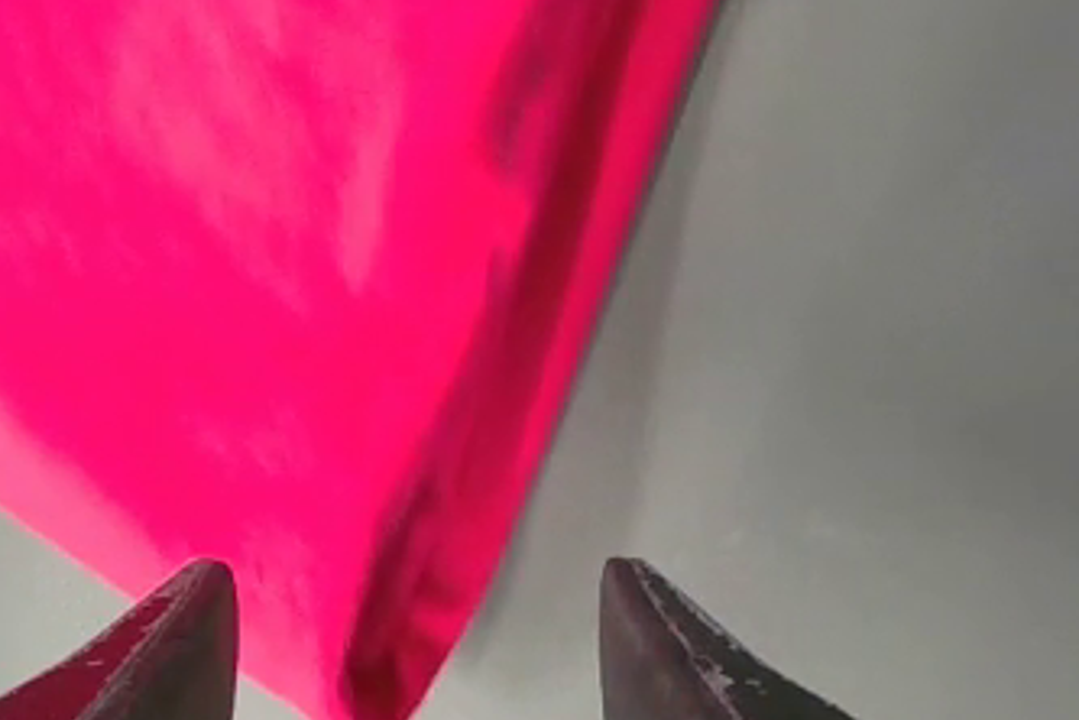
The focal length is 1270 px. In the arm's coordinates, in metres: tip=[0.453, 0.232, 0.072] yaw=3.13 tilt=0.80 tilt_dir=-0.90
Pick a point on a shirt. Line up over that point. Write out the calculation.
Shirt: pixel (157, 47)
Spot straight below the gripper: (610, 467)
Gap right in the image ≈ -0.061 m
Gap up in the image ≈ 0.061 m
Image right, in the arm's axes = (cos(yaw), sin(yaw)) = (cos(3.13), sin(3.13)) = (-1.000, 0.012)
Image up, in the arm's axes = (-sin(yaw), cos(yaw)) = (-0.012, -1.000)
Move = gap right × image right + gap up × image up = -0.061 × (-1.000, 0.012) + 0.061 × (-0.012, -1.000) = (0.060, -0.062) m
Goal = tip + move = (0.453, 0.232) + (0.060, -0.062) = (0.513, 0.170) m
Length of the move = √(0.060² + (-0.062)²) = 0.086 m
Already lined up (within 0.02 m)? 0.086 ≥ 0.02, so no
